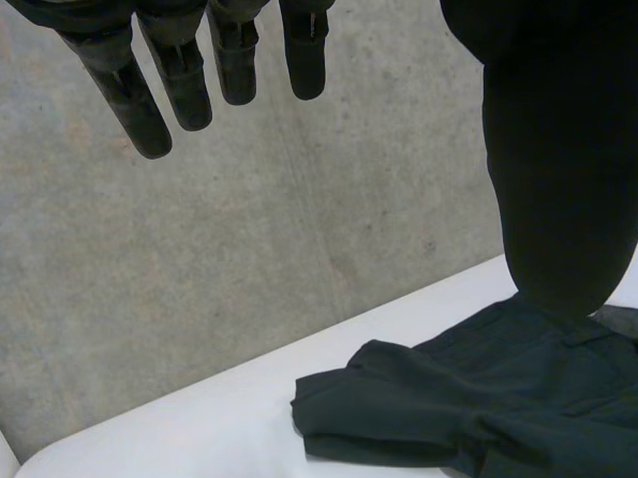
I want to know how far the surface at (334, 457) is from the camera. About 17.6 in
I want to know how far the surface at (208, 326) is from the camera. About 27.9 in
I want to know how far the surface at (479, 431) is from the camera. About 15.1 in
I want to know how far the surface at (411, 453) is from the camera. About 16.4 in
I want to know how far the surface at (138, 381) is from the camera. About 27.0 in
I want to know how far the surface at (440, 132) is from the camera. About 31.2 in
